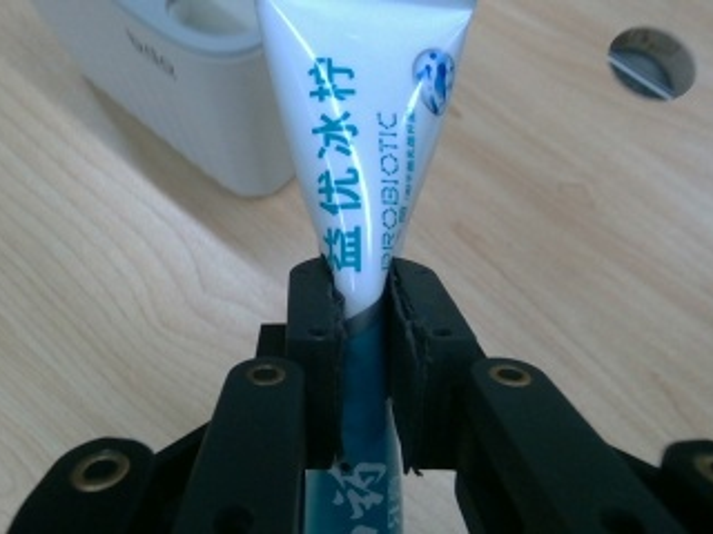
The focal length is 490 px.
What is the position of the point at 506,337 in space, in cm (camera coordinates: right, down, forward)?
(7.1, 3.3, 23.7)

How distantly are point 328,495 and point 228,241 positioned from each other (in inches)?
6.49

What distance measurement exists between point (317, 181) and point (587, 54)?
0.874 ft

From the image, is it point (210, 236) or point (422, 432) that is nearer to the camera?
point (422, 432)

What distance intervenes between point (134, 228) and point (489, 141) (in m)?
0.190

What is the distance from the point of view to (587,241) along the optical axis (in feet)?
0.837

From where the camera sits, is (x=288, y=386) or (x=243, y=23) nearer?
(x=288, y=386)

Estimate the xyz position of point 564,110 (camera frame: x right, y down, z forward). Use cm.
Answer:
(11.4, -8.6, 27.6)

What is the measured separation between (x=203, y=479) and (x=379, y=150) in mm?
59

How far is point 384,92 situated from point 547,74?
236 mm

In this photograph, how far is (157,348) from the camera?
21.6 cm

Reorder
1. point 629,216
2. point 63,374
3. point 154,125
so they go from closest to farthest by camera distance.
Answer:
point 63,374 < point 154,125 < point 629,216

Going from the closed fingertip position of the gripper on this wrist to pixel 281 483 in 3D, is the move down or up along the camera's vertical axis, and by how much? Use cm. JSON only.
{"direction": "down", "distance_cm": 1.7}

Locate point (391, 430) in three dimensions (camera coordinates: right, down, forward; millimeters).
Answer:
(6, 32, 94)

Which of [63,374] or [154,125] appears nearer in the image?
[63,374]

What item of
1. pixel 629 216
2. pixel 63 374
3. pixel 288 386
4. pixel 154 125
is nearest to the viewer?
pixel 288 386

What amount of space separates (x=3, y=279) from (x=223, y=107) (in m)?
0.149

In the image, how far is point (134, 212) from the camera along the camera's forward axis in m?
0.234

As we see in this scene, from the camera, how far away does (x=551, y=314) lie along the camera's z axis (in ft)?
0.796

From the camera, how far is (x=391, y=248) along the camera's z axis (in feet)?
0.296

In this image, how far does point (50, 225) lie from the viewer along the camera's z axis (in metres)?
0.228

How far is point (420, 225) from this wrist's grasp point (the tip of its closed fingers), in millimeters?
142

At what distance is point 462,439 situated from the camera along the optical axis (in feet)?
0.250

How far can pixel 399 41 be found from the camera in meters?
0.082

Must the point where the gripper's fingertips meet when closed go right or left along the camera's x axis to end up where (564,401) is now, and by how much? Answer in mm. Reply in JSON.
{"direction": "right", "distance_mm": 28}

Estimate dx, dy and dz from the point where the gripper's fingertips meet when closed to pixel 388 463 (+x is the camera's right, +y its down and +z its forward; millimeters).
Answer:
(7, 31, -20)

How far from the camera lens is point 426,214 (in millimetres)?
250
